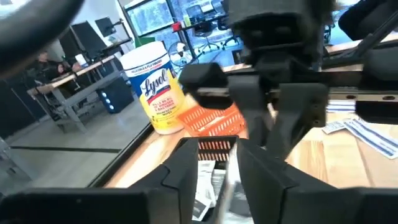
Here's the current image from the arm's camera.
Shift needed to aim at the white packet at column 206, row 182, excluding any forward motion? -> 0.1 cm left; 15.4 cm down
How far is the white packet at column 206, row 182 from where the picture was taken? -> 31.6 cm
